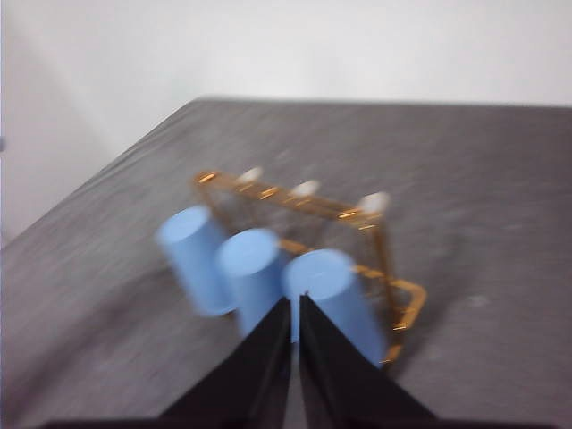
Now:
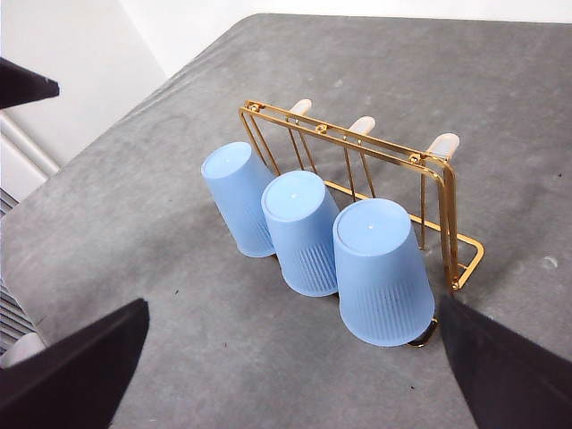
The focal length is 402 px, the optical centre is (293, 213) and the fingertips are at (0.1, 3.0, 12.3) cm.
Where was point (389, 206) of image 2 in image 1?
[334, 254]
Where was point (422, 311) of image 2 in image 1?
[371, 353]
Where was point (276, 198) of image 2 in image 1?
[232, 255]
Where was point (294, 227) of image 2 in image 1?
[252, 278]
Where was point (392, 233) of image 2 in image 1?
[338, 278]
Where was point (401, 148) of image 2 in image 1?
[340, 207]
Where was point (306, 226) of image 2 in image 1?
[262, 277]
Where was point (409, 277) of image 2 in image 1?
[358, 320]
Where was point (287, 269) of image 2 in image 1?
[248, 319]
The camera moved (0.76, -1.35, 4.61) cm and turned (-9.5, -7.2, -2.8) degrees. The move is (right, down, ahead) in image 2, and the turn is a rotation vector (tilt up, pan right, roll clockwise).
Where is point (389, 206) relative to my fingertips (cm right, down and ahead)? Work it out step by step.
Match in image 1: (334, 254)
Lens distortion: small, but there's too little parallax to triangulate reliably
Depth by eye ≈ 29.8 cm
Right of the camera = (x − centre x) × depth / focal length = (389 − 293) × 29.8 / 402 = 7.1 cm
Down from the camera = (y − centre y) × depth / focal length = (206 − 213) × 29.8 / 402 = -0.5 cm
From the fingertips = (right, down, depth) − fingertips = (7.1, -0.5, 29.8) − (0.1, 3.0, 12.3) = (7.0, -3.5, 17.5) cm
Between the fingers? no
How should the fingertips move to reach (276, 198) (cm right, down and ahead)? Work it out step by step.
Match in image 1: (232, 255)
Lens distortion: small
With the camera's turn undone = (232, 255) rotated by (9.5, 7.2, 2.8) degrees = (283, 186)
Parallax in y = 186 − 198 = -12 px
Pixels from centre = 186 − 213 = -27 px
Depth = (focal length × move down − pixels from centre × move ahead) / parallax = (402 × (-1.35) − (-27) × 4.61) / (-12) = (-542.7 − (-124.47)) / (-12) = -418.23 / (-12) = 34.9 cm
Right of the camera = (x − centre x) × depth / focal length = (276 − 293) × 34.9 / 402 = -1.5 cm
Down from the camera = (y − centre y) × depth / focal length = (198 − 213) × 34.9 / 402 = -1.3 cm
From the fingertips = (right, down, depth) − fingertips = (-1.5, -1.3, 34.9) − (0.1, 3.0, 12.3) = (-1.6, -4.3, 22.6) cm
Between the fingers? no
